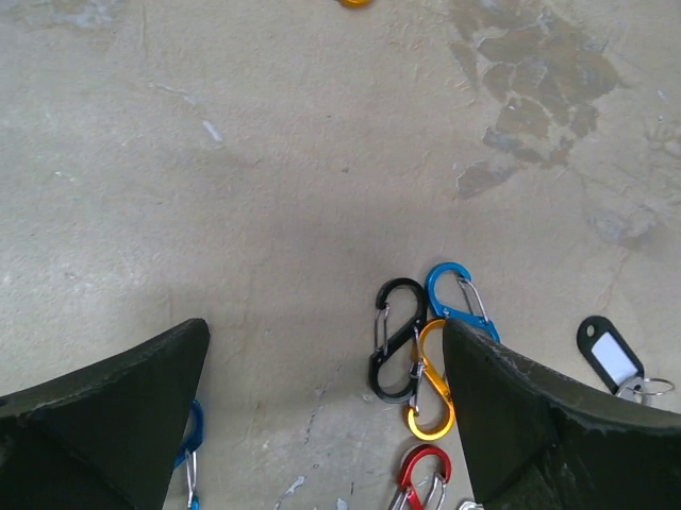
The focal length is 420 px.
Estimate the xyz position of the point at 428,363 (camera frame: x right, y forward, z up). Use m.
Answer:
(0.035, 0.176, -0.045)

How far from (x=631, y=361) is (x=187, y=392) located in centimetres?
21.0

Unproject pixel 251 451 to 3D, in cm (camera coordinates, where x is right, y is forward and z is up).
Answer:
(-3.6, 15.6, -7.3)

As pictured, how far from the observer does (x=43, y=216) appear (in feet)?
0.457

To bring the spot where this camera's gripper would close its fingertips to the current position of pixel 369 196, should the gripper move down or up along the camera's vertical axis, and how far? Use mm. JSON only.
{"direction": "up", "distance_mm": 51}

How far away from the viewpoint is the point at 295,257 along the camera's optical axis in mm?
163

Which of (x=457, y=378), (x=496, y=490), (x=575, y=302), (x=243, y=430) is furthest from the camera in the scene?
(x=575, y=302)

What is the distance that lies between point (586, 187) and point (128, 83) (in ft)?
0.686

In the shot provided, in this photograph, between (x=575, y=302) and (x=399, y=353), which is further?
(x=575, y=302)

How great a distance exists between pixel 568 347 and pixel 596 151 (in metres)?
0.100

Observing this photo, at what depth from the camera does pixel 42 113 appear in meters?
0.140

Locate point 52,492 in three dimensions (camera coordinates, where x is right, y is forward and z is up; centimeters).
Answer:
(-4.9, 6.9, -3.9)

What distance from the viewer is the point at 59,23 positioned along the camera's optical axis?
14.2 cm

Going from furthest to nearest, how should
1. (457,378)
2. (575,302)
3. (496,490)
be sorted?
(575,302), (457,378), (496,490)

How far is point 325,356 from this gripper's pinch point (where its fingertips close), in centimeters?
2.2

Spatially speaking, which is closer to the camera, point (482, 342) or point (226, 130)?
point (482, 342)

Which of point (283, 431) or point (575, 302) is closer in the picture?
point (283, 431)

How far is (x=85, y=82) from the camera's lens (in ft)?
0.473

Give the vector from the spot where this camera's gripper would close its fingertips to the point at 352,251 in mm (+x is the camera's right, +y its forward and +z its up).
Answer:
(11, 22, 28)

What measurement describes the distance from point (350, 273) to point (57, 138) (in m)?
0.115

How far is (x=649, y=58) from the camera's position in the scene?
220mm

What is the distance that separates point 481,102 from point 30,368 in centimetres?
20.7

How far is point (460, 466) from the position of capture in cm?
18.1

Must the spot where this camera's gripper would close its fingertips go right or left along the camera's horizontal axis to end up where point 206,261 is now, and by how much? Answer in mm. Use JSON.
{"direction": "left", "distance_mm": 44}

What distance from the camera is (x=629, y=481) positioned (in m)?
0.055

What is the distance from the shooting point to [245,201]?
0.520ft

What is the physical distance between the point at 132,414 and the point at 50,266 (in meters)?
0.076
